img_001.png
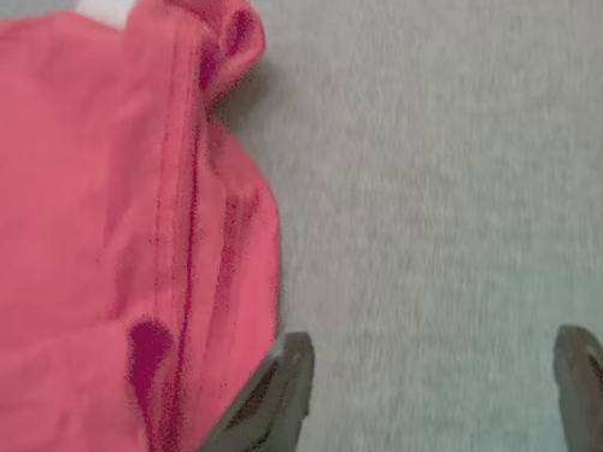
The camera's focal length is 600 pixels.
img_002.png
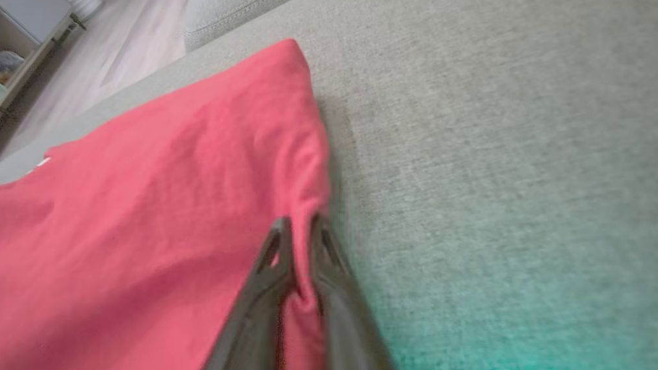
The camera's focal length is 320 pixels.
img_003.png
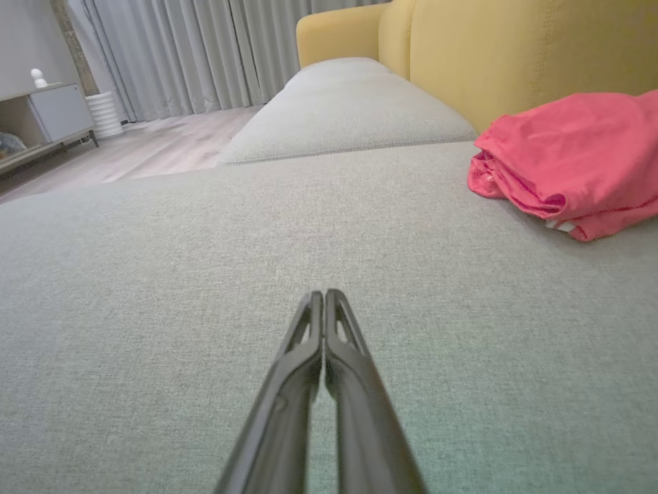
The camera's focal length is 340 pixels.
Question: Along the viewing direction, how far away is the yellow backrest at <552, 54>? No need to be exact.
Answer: ~54cm

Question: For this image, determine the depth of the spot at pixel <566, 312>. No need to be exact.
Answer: ~19cm

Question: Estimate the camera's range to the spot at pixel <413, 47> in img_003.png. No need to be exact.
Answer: ~143cm

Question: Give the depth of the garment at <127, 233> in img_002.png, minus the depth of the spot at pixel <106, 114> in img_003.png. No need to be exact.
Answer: -280cm

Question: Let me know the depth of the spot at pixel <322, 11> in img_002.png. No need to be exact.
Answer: ~21cm

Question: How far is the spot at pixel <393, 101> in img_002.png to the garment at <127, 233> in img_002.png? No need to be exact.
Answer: ~11cm

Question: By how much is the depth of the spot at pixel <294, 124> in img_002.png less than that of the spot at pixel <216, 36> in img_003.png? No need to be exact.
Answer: 319cm

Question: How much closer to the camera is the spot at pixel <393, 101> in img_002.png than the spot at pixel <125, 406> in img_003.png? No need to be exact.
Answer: 4cm

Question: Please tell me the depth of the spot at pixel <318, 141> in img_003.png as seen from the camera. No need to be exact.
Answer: ~67cm

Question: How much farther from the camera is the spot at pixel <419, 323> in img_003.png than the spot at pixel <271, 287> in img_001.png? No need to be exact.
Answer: 5cm

